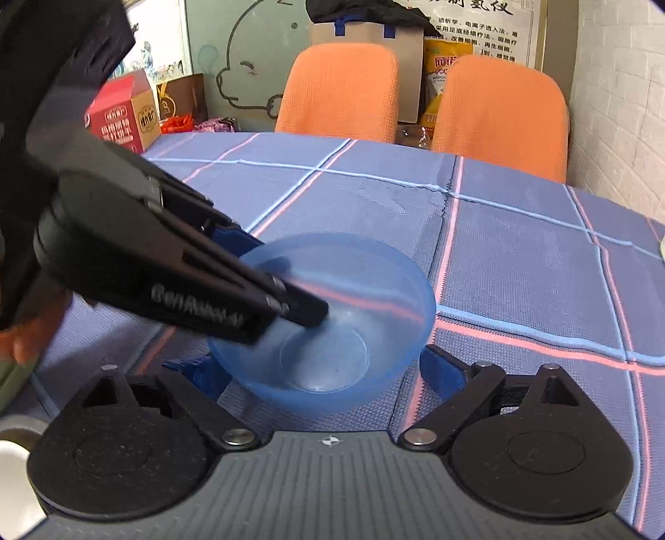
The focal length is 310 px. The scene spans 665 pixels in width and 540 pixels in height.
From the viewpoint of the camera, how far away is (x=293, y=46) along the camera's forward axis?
3.813 feet

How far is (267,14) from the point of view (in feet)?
3.509

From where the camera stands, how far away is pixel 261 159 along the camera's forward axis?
14.92 inches

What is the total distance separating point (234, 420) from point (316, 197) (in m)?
0.258

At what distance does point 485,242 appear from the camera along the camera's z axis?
0.781 ft

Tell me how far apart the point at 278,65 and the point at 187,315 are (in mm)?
1562

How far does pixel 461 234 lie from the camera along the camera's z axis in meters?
0.245

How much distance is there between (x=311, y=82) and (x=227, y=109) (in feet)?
3.189

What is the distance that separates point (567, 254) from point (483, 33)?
1109 millimetres

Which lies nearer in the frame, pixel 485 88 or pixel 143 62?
pixel 485 88

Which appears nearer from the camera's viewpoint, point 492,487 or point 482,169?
point 492,487

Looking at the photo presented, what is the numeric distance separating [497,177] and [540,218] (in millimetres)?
90

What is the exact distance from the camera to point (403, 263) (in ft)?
0.468

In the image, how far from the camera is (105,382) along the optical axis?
0.067m

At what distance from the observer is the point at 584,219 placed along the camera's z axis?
0.872 feet

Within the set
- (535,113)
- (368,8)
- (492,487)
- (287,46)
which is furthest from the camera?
(287,46)

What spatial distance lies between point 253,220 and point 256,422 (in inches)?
7.26

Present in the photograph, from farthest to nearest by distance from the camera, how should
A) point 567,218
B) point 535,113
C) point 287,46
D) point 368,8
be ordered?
point 287,46, point 368,8, point 535,113, point 567,218

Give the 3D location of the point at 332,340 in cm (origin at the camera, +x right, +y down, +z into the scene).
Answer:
(0.0, 3.5, 15.1)

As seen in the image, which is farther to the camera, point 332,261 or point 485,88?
point 485,88

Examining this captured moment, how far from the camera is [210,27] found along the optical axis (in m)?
1.182

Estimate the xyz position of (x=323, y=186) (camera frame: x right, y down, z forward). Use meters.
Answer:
(-0.009, -0.087, 0.314)

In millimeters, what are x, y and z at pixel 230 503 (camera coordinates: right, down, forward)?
(-16, 37, 37)
